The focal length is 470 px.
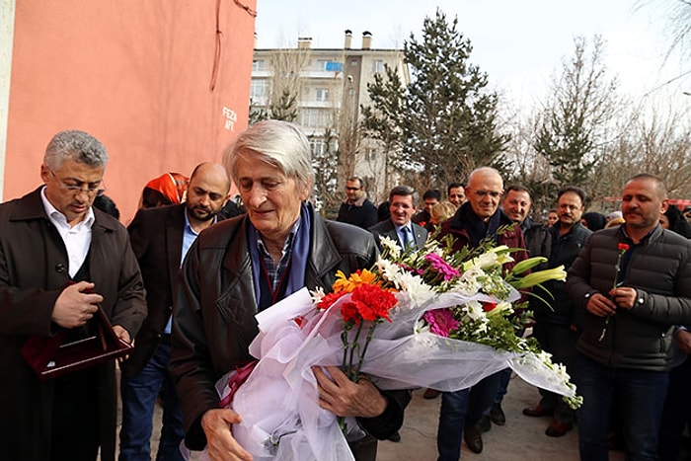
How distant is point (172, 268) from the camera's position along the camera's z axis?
3.04 metres

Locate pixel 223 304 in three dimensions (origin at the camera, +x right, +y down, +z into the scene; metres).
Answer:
(-0.44, 0.27, 1.68)

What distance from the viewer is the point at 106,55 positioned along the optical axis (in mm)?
5473

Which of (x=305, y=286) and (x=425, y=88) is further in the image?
(x=425, y=88)

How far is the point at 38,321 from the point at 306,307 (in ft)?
4.32

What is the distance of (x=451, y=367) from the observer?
1439mm

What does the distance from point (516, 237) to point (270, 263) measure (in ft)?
9.70

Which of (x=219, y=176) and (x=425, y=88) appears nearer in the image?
(x=219, y=176)

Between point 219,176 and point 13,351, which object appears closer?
point 13,351

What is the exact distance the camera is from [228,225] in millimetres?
1884

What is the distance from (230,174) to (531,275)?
1164 mm

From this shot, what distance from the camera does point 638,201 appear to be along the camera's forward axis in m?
3.10

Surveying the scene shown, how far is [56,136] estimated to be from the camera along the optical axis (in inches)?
90.2

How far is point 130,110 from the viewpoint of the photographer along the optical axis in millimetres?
6055

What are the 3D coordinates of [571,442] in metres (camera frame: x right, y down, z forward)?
(2.16, 2.03, 4.47)

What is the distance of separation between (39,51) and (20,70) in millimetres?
330

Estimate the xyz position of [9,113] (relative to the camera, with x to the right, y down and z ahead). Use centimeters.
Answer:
(-308, -108, 428)

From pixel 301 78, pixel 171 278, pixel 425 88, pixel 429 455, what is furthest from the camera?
pixel 301 78

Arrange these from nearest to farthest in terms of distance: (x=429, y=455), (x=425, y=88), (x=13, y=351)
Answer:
(x=13, y=351), (x=429, y=455), (x=425, y=88)

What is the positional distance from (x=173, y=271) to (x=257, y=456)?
6.16 feet

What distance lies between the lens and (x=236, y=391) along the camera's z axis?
5.06ft

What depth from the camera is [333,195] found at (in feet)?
74.4

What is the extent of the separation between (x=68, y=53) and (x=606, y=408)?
5841 millimetres
